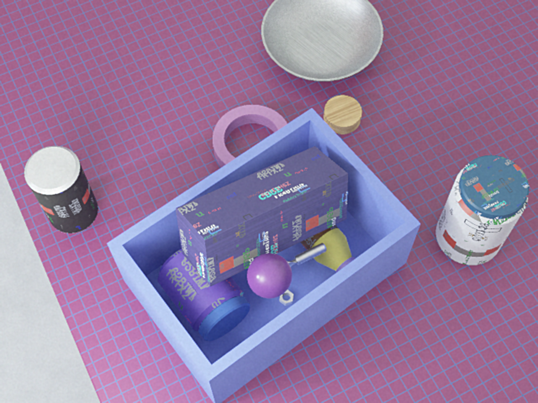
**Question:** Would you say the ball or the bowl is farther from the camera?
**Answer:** bowl

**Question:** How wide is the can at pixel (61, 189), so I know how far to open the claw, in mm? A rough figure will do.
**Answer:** 62

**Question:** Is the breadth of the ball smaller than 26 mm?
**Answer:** No.

